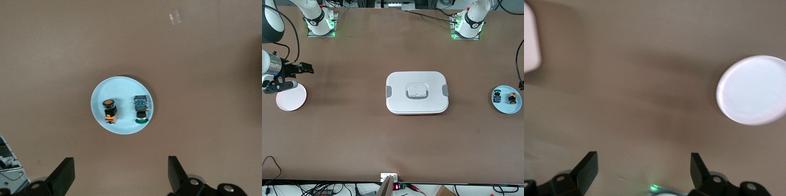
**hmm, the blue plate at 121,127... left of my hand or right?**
left

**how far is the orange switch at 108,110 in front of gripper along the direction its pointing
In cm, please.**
29.2

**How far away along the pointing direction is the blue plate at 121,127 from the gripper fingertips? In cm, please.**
33.5

